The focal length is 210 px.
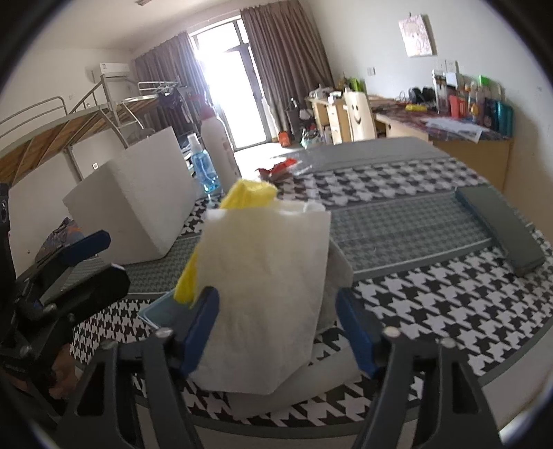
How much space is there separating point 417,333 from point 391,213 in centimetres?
15.6

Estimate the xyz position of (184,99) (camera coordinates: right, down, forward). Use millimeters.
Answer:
(-1531, -2244, 2714)

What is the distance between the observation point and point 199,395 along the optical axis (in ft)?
0.396

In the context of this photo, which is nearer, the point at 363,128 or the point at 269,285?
the point at 269,285

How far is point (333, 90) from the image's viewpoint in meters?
2.316

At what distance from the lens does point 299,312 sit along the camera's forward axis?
118 millimetres

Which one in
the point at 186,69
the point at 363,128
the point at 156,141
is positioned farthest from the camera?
the point at 186,69

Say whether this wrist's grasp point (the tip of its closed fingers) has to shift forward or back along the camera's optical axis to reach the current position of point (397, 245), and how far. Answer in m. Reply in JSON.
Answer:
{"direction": "forward", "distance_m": 0.064}

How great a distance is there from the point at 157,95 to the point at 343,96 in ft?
7.756

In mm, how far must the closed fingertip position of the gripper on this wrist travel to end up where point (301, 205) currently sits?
60

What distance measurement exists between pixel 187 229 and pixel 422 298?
1.096ft

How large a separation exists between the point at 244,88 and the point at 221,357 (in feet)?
13.283

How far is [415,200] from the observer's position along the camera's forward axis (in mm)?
241

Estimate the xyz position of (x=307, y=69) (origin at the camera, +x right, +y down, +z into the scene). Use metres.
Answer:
(0.518, -2.797, 2.745)

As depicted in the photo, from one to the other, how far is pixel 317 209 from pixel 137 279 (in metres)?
0.270

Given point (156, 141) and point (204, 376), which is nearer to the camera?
point (204, 376)

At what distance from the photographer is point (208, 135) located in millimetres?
327

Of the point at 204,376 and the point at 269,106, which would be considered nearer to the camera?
the point at 204,376

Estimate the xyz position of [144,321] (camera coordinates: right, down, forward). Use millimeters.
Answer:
(-106, 69, 136)

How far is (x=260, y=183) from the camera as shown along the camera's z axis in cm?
13.1

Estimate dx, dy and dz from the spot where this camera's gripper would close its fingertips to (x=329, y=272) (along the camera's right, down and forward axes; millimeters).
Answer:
(39, -8, 28)

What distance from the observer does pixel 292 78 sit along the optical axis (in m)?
2.853

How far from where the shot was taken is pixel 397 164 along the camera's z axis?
333mm

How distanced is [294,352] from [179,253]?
23.0cm

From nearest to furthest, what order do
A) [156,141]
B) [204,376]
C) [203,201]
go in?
1. [204,376]
2. [156,141]
3. [203,201]

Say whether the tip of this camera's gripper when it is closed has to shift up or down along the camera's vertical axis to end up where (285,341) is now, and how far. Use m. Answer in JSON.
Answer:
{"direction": "down", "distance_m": 0.024}

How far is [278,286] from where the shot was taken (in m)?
0.116
